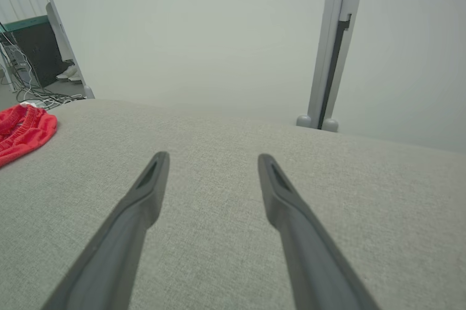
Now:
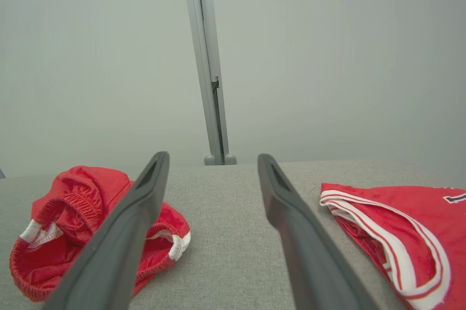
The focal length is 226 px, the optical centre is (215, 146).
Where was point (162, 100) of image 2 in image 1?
[266, 38]
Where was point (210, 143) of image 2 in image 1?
[310, 102]
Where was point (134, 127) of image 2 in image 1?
[225, 68]
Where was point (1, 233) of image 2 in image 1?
[92, 157]
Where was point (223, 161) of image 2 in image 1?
[319, 126]
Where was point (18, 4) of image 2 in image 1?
out of view
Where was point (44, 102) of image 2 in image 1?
[137, 25]
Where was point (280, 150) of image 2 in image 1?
[403, 128]
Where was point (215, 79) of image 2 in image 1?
[346, 18]
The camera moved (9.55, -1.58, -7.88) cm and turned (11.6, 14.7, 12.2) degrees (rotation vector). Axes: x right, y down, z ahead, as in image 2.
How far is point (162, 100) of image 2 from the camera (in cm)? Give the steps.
Match in image 1: (266, 38)
Lens distortion: small
Without the rotation = (266, 38) rotated by (-11.6, -14.7, -12.2) degrees = (189, 89)
Disparity in x = 189 - 162 = 27 px
Pixels from centre = 189 - 215 = -26 px
Depth = (focal length * move right - pixels from centre * move ahead) / disparity = (226 * 9.55 - (-26) * (-7.88)) / 27 = (2158.3 - 204.88) / 27 = 1953.42 / 27 = 72.3 cm
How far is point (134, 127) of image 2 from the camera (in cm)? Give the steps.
Match in image 1: (225, 68)
Lens distortion: small
Without the rotation = (225, 68) rotated by (-11.6, -14.7, -12.2) degrees = (156, 121)
Disparity in x = 156 - 134 = 22 px
Pixels from centre = 156 - 215 = -59 px
Depth = (focal length * move right - pixels from centre * move ahead) / disparity = (226 * 9.55 - (-59) * (-7.88)) / 22 = (2158.3 - 464.92) / 22 = 1693.38 / 22 = 77.0 cm
